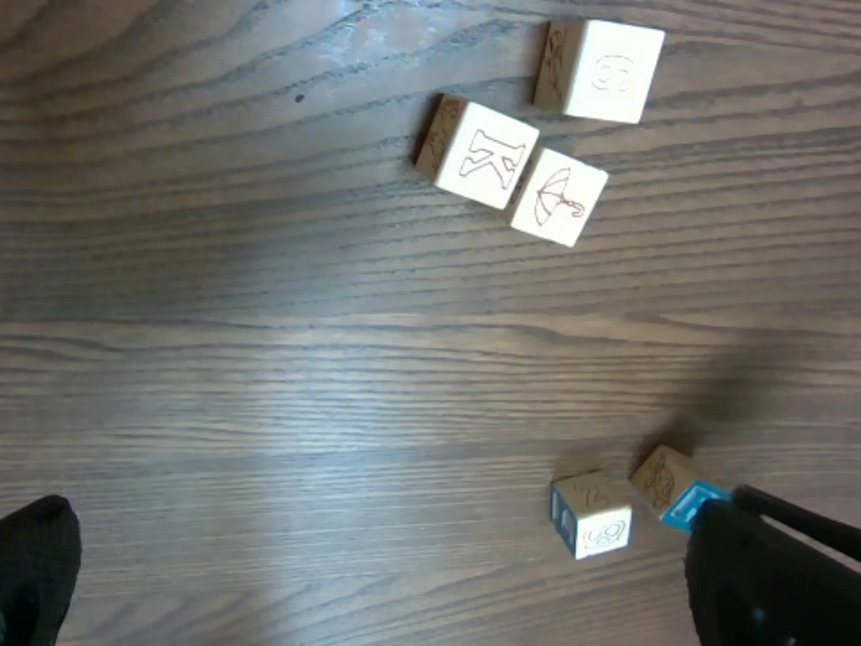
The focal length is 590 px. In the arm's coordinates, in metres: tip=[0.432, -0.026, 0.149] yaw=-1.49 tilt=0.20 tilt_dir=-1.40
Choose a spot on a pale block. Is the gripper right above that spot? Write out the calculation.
Pale block: at (474, 155)
Spot straight below the gripper: (297, 246)
Error right in the image ≈ 0.060 m
Error up in the image ≈ 0.039 m
Image right, in the arm's axes = (cos(yaw), sin(yaw)) = (cos(-1.49), sin(-1.49)) = (0.081, -0.997)
Image up, in the arm's axes = (-sin(yaw), cos(yaw)) = (0.997, 0.081)
Move = error right × image right + error up × image up = 0.060 × (0.081, -0.997) + 0.039 × (0.997, 0.081) = (0.044, -0.057) m
Goal = tip + move = (0.432, -0.026) + (0.044, -0.057) = (0.476, -0.083) m
Distance to move = √(0.044² + (-0.057)²) = 0.072 m
Lined up (within 0.02 m)? 0.072 ≥ 0.02, so no
